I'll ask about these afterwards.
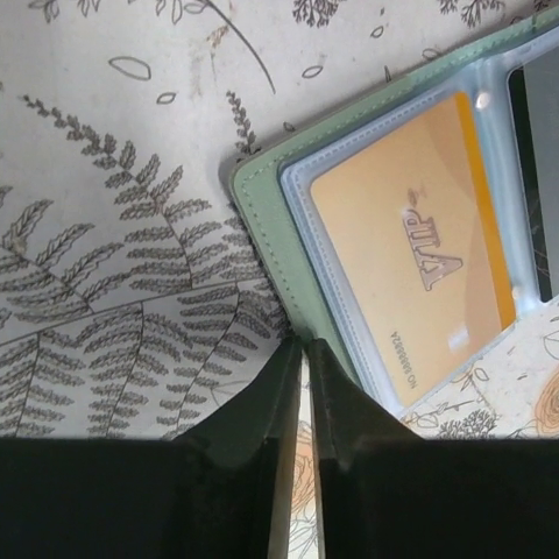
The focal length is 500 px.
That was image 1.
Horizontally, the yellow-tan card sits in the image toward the right.
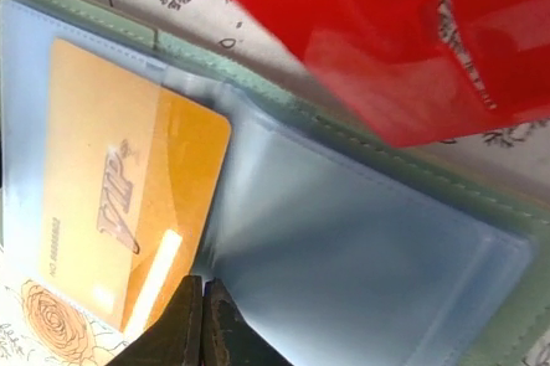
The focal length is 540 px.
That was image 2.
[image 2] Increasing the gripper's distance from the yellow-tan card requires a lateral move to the right.
